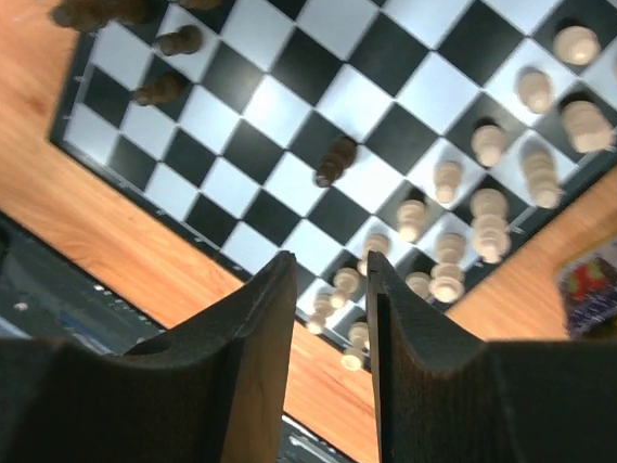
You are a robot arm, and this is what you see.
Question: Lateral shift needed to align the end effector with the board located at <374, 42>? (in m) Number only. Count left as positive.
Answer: -0.018

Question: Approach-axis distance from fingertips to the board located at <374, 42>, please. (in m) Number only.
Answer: 0.133

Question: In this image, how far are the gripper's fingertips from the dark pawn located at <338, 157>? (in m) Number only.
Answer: 0.108

